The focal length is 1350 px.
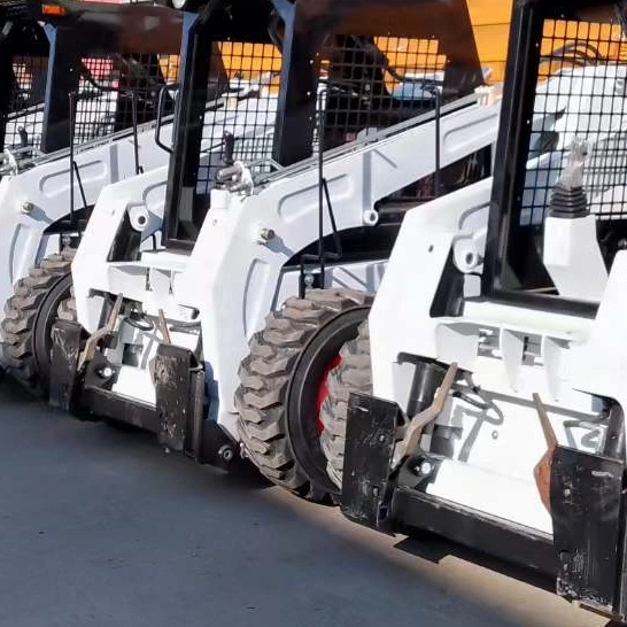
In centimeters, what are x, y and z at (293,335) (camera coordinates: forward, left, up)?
(568, 8, -9)

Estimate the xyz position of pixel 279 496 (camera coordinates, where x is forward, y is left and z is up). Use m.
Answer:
(6.07, 0.15, -0.81)

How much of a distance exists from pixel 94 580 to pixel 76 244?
3406mm

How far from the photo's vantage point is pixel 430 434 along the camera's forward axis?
4862 millimetres

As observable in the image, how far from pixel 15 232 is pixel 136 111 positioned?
1.04m

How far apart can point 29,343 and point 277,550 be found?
2490 millimetres

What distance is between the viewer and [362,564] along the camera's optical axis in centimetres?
521

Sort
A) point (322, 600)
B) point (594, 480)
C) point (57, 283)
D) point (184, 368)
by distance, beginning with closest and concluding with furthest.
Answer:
1. point (594, 480)
2. point (322, 600)
3. point (184, 368)
4. point (57, 283)

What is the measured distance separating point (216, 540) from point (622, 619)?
78.1 inches

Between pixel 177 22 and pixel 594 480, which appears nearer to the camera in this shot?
pixel 594 480

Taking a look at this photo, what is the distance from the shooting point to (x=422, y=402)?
4851 millimetres

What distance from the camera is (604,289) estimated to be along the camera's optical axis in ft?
15.1

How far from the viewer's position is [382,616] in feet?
15.4

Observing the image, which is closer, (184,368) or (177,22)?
(184,368)

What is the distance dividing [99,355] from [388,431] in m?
2.38

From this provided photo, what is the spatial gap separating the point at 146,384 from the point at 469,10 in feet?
8.83

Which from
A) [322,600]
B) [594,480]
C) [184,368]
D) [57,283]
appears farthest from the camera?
[57,283]

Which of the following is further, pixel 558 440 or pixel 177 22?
pixel 177 22

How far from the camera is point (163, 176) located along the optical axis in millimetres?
6956

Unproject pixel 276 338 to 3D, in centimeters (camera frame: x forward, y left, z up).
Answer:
(570, 16, -10)

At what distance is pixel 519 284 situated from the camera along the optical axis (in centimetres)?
488

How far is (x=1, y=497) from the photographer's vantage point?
6125 mm

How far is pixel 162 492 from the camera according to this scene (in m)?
6.19
